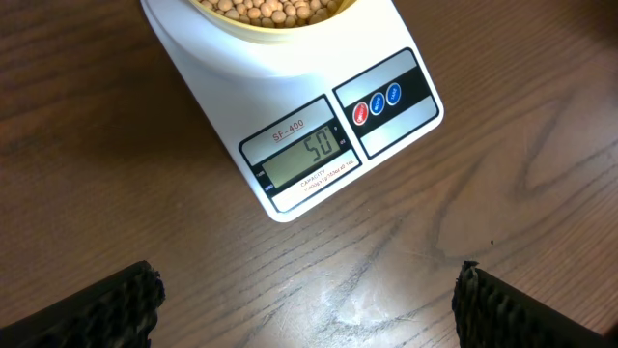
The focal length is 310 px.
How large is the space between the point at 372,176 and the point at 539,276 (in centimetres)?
17.4

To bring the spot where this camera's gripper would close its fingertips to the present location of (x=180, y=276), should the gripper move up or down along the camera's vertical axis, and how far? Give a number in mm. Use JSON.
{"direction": "down", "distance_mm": 35}

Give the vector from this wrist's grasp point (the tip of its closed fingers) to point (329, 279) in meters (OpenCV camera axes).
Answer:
(0.014, 0.044, 0.135)

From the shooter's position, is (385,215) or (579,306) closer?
(385,215)

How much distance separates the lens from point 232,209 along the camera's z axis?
21.8cm

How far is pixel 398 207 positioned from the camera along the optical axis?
24.2 centimetres

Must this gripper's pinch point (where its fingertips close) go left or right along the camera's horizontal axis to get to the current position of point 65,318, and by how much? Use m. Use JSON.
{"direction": "left", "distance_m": 0.048}

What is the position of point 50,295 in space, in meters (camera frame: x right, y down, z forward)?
(-0.165, 0.076, 0.196)

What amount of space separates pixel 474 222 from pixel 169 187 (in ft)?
0.771

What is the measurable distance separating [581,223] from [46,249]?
0.414m

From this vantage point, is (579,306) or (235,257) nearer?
(235,257)

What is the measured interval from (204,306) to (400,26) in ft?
0.781

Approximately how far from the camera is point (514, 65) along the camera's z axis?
0.266m

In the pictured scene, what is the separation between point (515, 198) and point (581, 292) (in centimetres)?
10.7

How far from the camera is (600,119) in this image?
11.11 inches

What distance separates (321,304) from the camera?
0.229 m

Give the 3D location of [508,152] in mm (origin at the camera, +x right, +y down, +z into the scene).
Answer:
(166, -19, 263)

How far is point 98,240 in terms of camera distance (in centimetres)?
20.1

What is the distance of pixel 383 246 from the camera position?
0.239 m

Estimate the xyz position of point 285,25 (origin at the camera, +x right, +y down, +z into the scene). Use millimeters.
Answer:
(-15, -84, 177)

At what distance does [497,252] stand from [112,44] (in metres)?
0.328

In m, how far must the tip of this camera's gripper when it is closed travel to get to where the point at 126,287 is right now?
0.050

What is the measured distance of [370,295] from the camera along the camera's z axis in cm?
23.6

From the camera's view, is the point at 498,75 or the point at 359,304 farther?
the point at 498,75

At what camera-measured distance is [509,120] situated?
0.263 metres
